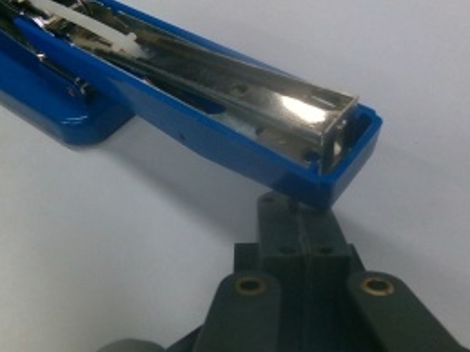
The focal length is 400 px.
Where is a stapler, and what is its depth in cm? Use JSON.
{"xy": [77, 58], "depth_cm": 11.5}
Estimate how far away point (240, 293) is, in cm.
6.7
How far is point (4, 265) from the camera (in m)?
0.11
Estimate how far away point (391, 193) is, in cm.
12.3
